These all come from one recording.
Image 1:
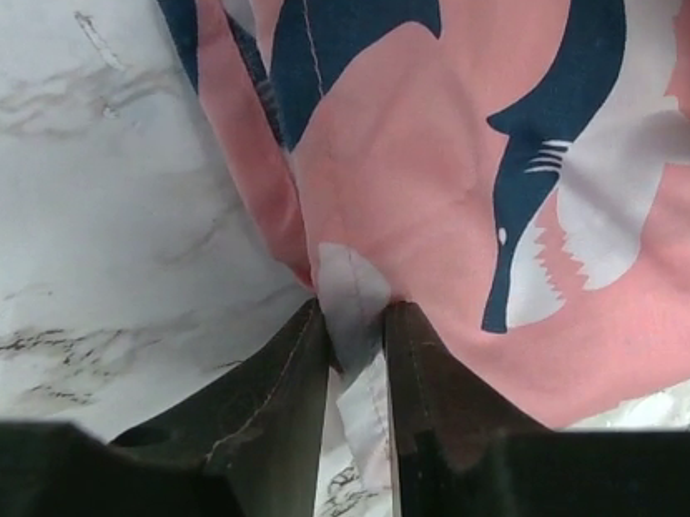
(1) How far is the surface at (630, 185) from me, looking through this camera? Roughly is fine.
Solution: roughly 16 centimetres
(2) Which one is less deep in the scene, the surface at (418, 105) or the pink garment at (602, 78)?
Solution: the surface at (418, 105)
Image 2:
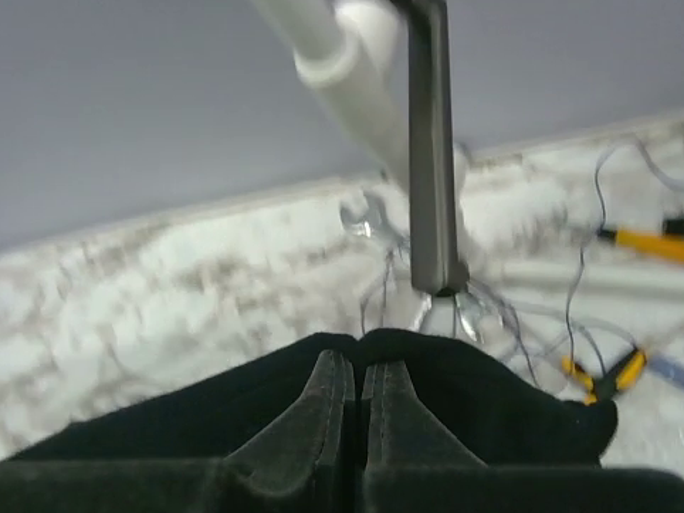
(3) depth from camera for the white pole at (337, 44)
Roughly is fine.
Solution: roughly 25 centimetres
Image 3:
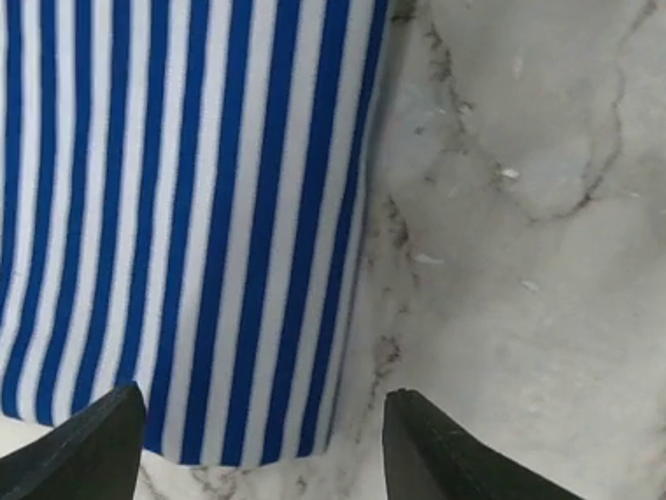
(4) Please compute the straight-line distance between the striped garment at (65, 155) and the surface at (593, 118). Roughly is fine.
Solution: roughly 13 centimetres
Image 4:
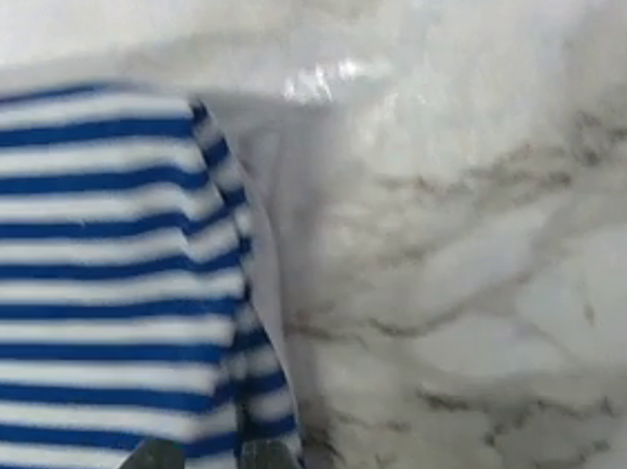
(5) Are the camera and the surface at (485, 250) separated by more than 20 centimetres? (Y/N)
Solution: N
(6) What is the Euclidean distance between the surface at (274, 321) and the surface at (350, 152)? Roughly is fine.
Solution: roughly 4 centimetres
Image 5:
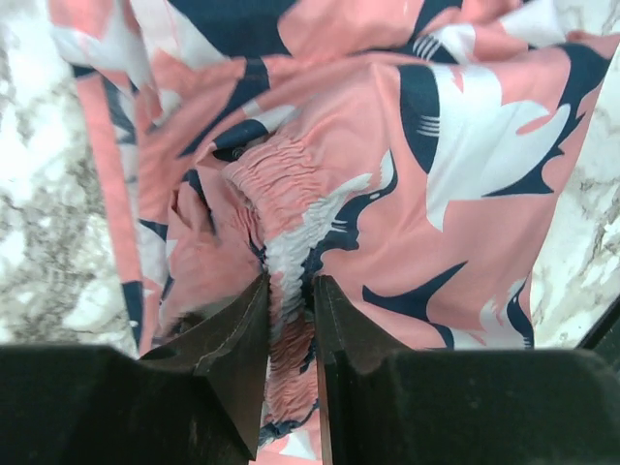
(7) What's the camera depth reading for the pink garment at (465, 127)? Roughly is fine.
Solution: roughly 16 centimetres
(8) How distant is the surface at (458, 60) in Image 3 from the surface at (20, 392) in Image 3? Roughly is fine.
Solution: roughly 15 centimetres
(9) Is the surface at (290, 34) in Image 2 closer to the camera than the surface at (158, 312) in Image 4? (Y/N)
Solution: N
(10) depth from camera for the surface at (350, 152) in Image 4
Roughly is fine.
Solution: roughly 18 centimetres
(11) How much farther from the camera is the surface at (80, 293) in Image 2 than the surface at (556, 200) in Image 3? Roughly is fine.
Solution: 57 centimetres
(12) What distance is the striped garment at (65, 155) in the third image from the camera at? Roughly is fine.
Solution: roughly 18 centimetres
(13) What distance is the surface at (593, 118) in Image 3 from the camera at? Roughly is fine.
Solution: roughly 17 centimetres
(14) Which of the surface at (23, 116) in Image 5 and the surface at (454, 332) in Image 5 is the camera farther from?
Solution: the surface at (454, 332) in Image 5
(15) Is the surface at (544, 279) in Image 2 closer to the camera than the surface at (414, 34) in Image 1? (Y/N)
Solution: N
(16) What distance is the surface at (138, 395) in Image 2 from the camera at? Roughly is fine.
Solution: roughly 65 centimetres
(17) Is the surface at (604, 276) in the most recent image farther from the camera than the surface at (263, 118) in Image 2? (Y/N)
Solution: N
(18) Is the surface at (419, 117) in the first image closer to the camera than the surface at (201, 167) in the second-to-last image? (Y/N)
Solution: Y
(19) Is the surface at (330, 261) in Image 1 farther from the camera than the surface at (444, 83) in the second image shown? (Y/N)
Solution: N
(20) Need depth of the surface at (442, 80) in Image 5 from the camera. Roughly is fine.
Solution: roughly 15 centimetres
